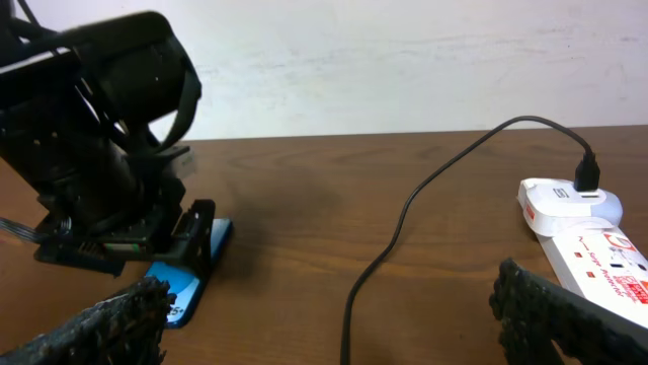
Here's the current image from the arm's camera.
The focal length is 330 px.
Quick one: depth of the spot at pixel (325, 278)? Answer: 32.9 cm
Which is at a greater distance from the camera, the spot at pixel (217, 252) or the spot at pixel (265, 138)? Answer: the spot at pixel (265, 138)
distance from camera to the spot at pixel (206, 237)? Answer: 29.3 cm
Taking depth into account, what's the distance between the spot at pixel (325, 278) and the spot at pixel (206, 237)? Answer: 12.2 cm
